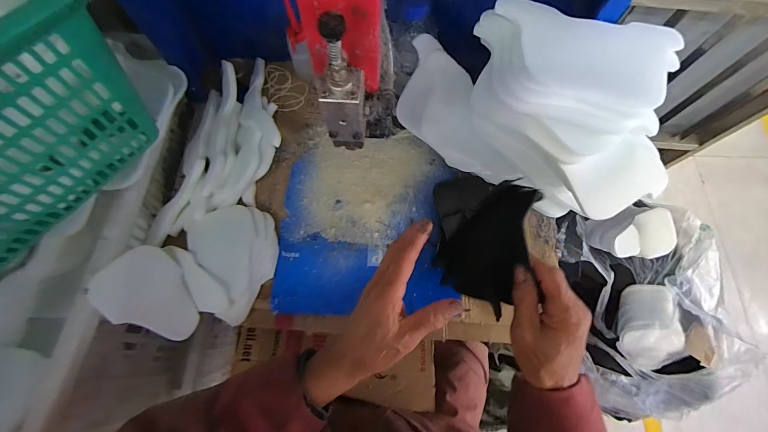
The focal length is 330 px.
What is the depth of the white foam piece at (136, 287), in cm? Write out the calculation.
Opposite edges: (87, 297), (192, 297)
Physical size ≈ 15.2 cm
Apparent size = 192 − 87 = 105 px
Depth = focal length × physical size / apparent size = 330 × 15.2 / 105 = 47.8 cm
